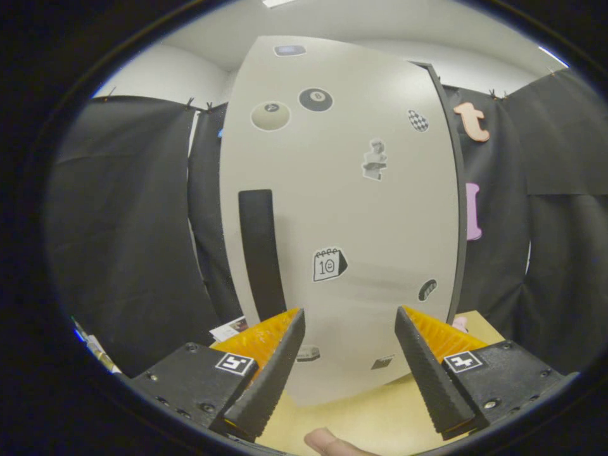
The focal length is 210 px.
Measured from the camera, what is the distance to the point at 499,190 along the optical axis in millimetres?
671

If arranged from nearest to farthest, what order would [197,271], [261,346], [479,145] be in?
[261,346], [479,145], [197,271]

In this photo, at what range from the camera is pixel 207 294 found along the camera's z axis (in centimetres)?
104.3

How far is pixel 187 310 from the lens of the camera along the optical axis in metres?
0.90

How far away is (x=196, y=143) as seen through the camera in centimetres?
98.6

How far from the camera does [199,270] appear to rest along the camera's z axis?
3.429 ft

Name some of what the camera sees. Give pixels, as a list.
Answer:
- pale grey shoe cabinet door [344, 209]

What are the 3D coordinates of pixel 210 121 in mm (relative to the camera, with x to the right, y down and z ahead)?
(-581, -700, 973)

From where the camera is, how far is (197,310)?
37.66 inches

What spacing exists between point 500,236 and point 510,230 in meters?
0.08

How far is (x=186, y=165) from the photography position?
971mm

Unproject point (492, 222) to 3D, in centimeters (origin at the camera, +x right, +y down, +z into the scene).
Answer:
(91.2, -4.4, 70.9)

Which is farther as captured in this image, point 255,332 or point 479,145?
point 479,145

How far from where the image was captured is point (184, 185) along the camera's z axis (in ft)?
3.19

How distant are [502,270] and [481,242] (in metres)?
0.26

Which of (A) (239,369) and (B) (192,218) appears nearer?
(A) (239,369)

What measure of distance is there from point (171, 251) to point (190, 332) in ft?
1.65

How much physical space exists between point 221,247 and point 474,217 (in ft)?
4.08
